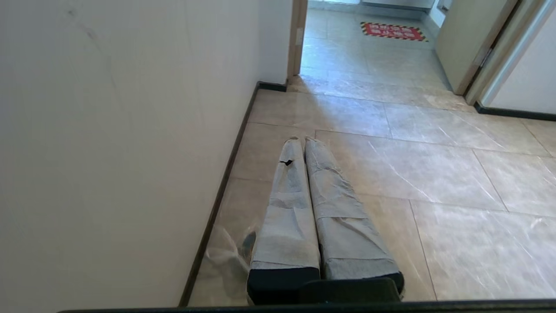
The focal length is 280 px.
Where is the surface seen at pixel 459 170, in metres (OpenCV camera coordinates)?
(0.853, 0.043, 1.336)

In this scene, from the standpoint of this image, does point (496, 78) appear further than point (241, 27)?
Yes

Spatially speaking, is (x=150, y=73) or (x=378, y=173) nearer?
(x=150, y=73)

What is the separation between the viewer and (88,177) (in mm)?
387

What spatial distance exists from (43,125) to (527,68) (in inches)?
81.69

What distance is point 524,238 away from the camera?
108.1cm

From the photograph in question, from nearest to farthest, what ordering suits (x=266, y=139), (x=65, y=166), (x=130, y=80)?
1. (x=65, y=166)
2. (x=130, y=80)
3. (x=266, y=139)

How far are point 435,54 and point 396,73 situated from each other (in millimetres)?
643

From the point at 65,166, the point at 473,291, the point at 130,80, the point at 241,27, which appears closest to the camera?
the point at 65,166

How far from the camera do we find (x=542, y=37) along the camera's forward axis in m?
1.425

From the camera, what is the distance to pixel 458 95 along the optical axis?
1878mm

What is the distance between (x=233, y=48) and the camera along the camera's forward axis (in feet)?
3.521

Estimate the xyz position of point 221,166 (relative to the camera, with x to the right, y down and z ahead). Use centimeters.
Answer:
(-22.8, 1.9, 111.2)

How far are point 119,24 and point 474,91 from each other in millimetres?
2003

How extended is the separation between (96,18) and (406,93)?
1.865 metres

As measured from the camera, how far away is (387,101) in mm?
1773

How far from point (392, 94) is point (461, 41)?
0.646 meters

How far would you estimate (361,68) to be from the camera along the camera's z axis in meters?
2.108

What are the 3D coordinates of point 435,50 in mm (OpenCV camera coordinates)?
(1323, -938, 2378)

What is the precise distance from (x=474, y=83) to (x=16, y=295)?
7.254 feet

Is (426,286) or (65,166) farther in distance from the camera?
(426,286)

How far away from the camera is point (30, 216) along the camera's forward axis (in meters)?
0.306

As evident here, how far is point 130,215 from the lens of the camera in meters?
0.505
